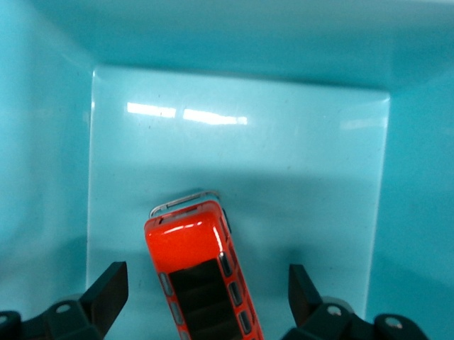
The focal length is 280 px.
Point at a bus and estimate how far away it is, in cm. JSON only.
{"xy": [195, 248], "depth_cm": 14.8}
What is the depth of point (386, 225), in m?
0.206
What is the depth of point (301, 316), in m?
0.121
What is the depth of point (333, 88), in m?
0.208
